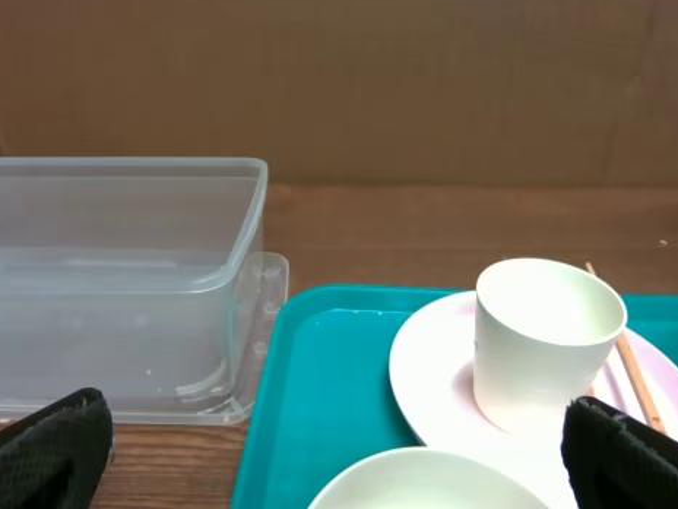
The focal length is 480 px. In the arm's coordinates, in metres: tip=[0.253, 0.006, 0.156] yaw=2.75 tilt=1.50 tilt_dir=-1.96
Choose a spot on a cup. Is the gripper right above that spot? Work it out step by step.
Cup: at (545, 341)
Going straight down, the gripper lands: below the image
Error right in the image ≈ 0.101 m
Error up in the image ≈ 0.108 m
Image right, in the arm's axes = (cos(yaw), sin(yaw)) = (cos(2.75), sin(2.75)) = (-0.924, 0.382)
Image up, in the arm's axes = (-sin(yaw), cos(yaw)) = (-0.382, -0.924)
Move = error right · image right + error up · image up = 0.101 · (-0.924, 0.382) + 0.108 · (-0.382, -0.924) = (-0.135, -0.061) m
Goal = tip + move = (0.253, 0.006) + (-0.135, -0.061) = (0.118, -0.055) m
Distance to move = √((-0.135)² + (-0.061)²) = 0.148 m
Lined up (within 0.02 m)? 0.148 ≥ 0.02, so no
